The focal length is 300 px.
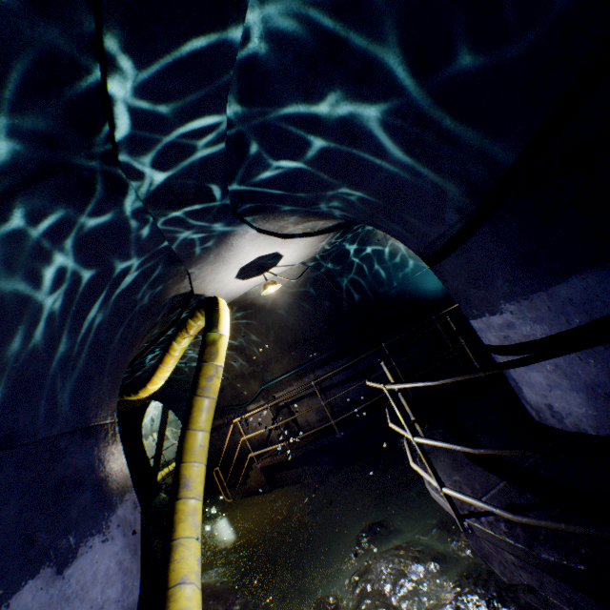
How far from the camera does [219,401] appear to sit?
10.5 meters

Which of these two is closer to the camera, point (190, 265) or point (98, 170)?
point (98, 170)

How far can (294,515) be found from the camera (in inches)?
253

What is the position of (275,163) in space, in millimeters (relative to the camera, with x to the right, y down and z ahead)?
(-299, -1455, 3135)

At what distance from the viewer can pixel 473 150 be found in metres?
2.50

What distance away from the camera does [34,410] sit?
2723mm

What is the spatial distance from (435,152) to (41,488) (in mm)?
4414

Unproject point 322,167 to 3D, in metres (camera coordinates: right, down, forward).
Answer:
(0.18, -1.42, 3.14)

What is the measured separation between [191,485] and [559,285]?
4.62 m

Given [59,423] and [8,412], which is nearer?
[8,412]

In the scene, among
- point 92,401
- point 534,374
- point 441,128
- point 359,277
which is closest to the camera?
point 441,128

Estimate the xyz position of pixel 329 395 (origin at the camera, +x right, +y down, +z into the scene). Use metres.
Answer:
(0.66, 2.45, 8.29)

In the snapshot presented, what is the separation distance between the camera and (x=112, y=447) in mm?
3865

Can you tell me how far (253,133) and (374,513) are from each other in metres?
5.75

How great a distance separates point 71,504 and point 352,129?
4.26 meters

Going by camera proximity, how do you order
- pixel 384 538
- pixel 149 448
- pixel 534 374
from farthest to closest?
pixel 149 448 → pixel 384 538 → pixel 534 374

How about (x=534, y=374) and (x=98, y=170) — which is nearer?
(x=98, y=170)

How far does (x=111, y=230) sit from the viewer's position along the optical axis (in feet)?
9.78

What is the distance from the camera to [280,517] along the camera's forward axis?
6.67 meters

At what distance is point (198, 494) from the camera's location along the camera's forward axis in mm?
3979

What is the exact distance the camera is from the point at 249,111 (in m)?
2.54

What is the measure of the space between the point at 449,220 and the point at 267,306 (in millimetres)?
5559

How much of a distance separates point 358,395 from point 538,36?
24.5 ft
